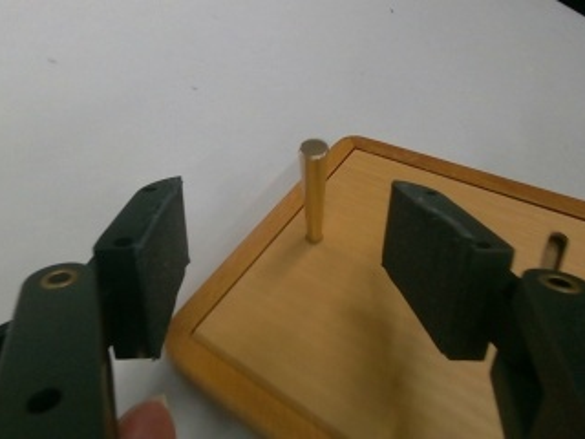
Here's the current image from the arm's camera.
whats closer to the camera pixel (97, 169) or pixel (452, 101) pixel (97, 169)
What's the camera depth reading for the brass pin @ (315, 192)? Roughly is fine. 0.10 metres
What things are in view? A wooden board with upright metal pegs, a pale surface, dark gripper jaws and part of a fingertip are in view.
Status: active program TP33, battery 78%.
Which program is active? The active program is TP33.
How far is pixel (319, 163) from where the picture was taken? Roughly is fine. 0.09 metres
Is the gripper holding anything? No, the gripper is open and isn't holding anything.
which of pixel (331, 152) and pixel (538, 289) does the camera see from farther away pixel (331, 152)
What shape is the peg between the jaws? A thin, upright cylinder
